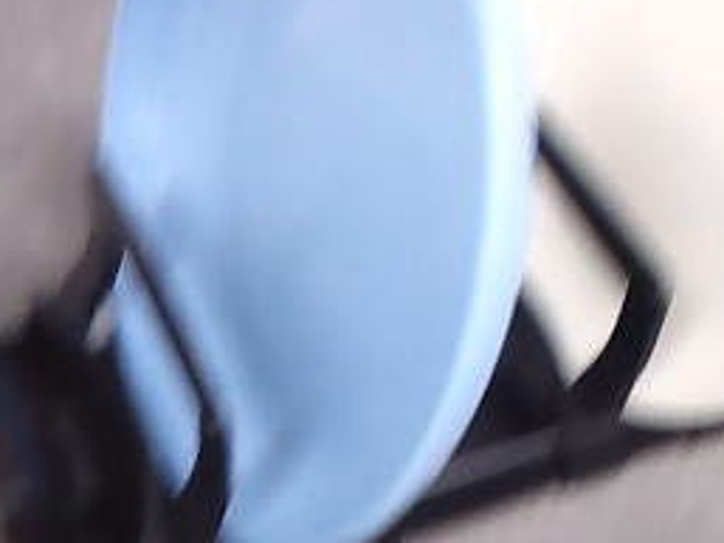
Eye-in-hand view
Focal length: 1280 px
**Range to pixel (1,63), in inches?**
22.0 in

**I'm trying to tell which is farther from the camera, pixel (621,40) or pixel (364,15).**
pixel (621,40)

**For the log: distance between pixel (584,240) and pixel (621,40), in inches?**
3.4 in

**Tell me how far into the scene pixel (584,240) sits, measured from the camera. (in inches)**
15.9 in

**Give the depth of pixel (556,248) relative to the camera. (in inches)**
17.8 in

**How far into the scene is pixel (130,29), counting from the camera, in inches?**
16.6 in

